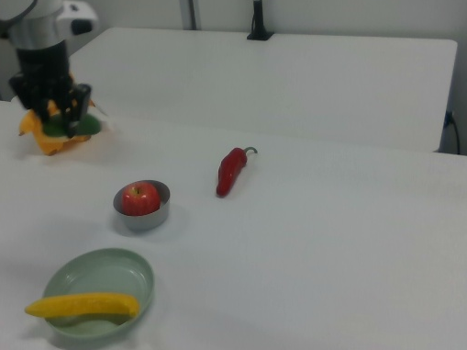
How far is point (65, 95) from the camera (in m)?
0.878
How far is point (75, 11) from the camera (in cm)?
82.1
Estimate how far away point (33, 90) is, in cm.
88.1
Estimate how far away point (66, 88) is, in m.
0.865
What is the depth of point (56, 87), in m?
0.870
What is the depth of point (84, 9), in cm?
83.5
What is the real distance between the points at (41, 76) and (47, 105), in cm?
10.3
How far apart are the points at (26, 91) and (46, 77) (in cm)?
9.4
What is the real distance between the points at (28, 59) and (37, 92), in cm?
7.5
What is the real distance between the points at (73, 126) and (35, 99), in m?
0.074
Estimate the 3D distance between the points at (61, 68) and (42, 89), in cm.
6.2
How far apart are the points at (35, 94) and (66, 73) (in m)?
0.069
